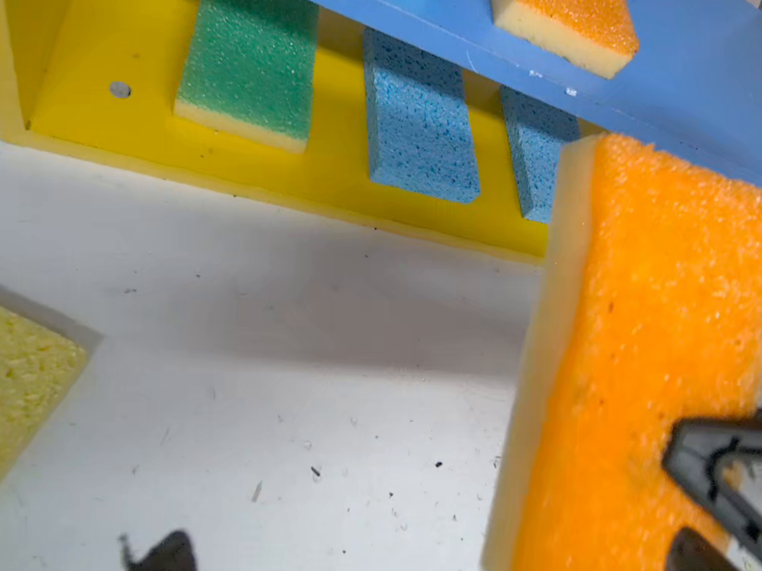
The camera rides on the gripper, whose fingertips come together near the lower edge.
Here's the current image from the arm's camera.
to get to the green-topped sponge at (x=251, y=67), which way does the gripper go and how far on each axis
A) 95 mm to the left, then 49 mm up, then 241 mm forward B) 95 mm to the right, then 49 mm down, then 241 mm forward C) 95 mm to the right, then 49 mm up, then 241 mm forward D) 95 mm to the left, then 49 mm down, then 241 mm forward
A) 95 mm to the left, then 49 mm up, then 241 mm forward
How big is the sideways gap from the hand to the blue sponge at (x=416, y=118), and which way? Roughly is fine.
4 mm to the left
Still short of the blue sponge at (x=416, y=118) after the jaws advance 600 mm straight ahead?
A) No B) Yes
A) No
